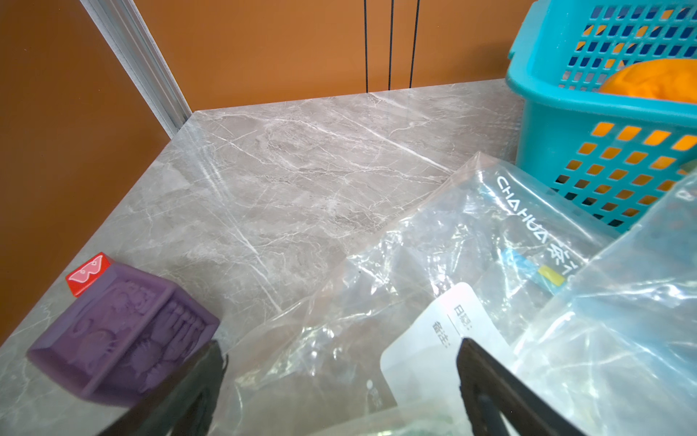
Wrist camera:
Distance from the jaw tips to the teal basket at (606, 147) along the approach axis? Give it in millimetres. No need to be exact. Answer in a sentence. The approach-axis offset between the TCP and the teal basket is 78 millimeters.
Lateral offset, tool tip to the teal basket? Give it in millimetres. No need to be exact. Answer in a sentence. To line the gripper up with the teal basket, it needs to move 152 millimeters right.
